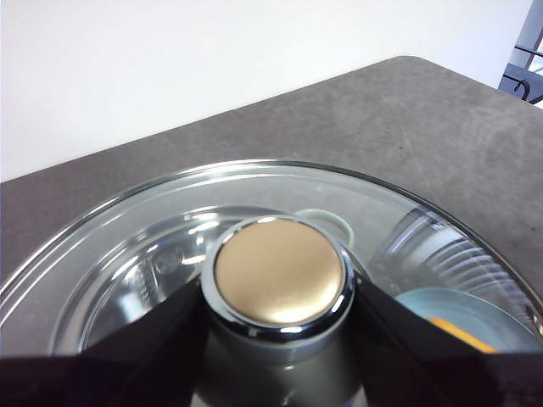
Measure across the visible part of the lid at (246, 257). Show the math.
Actual span: about 20.4 cm
Opposite edges: (28, 259), (497, 255)
Span in pixels = sqrt((497 - 28)^2 + (259 - 255)^2) = 469 px
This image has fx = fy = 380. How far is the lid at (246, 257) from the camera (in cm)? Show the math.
Depth = focal length * actual span / span in pixels = 380 * 20.4 / 469 = 16.5 cm
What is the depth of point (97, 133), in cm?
66.3
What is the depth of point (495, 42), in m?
1.288
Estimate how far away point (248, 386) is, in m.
0.098
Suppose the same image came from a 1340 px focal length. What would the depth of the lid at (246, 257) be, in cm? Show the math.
Depth = focal length * actual span / span in pixels = 1340 * 20.4 / 469 = 58.3 cm
